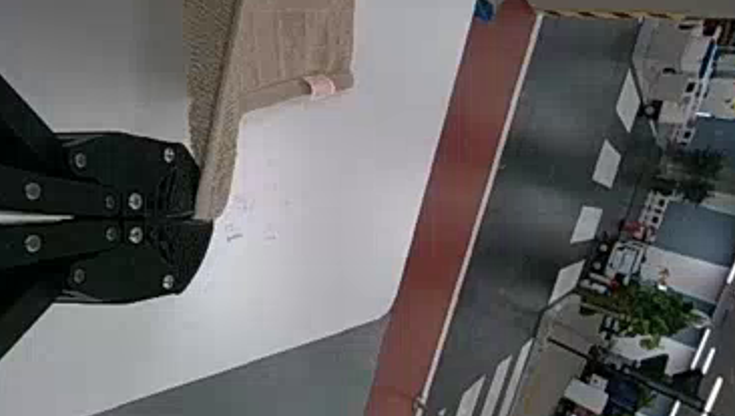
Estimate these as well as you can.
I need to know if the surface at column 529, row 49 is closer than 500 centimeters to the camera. yep
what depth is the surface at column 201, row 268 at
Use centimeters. about 36.3 centimeters
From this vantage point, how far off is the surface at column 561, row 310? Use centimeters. about 703.5 centimeters
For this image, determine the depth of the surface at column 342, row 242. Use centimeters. about 51.0 centimeters
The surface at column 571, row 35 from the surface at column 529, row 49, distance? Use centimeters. about 88.4 centimeters
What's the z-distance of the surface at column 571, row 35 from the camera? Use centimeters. about 354.8 centimeters
